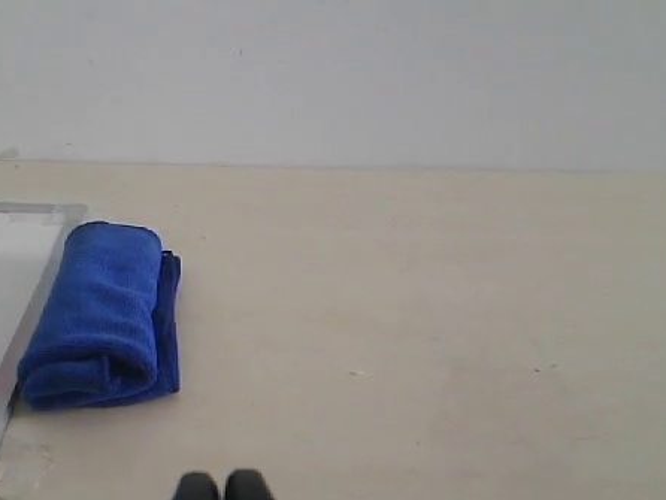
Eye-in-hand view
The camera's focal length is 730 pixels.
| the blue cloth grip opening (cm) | 7.8 |
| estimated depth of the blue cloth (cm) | 40.5 |
